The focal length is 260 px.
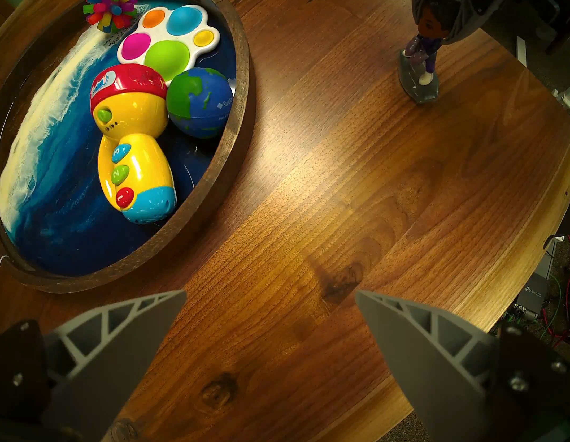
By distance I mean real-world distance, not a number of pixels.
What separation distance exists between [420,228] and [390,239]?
0.106 feet

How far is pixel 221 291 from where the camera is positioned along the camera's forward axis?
257 millimetres

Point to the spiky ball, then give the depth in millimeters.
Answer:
[110, 6], 255 millimeters

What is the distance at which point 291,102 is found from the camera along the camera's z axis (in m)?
0.280

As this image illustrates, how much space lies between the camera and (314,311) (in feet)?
0.816

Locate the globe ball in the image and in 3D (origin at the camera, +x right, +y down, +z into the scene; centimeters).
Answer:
[201, 101], at (-7.0, -10.2, 20.9)

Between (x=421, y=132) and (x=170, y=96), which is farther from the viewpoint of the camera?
(x=421, y=132)

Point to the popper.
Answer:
(169, 39)

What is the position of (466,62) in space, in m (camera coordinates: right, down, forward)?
(0.222, -0.192, 0.274)

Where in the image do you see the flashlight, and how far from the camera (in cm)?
[130, 137], 21.6 cm

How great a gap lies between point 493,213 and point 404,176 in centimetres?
10.3

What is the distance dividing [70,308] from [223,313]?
19.6 cm

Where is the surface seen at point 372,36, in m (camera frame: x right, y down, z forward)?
(0.107, -0.220, 0.286)

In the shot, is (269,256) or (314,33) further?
(314,33)

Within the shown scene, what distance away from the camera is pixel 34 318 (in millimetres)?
264

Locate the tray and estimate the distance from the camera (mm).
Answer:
(238,71), 237 mm

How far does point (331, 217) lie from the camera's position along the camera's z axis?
26.0 cm

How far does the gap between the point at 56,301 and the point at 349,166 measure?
1.251 feet

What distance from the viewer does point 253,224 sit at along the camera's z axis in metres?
0.264

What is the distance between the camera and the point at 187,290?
25.9 cm

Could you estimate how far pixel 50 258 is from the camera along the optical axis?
0.260 m

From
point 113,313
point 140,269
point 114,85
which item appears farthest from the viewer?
point 140,269
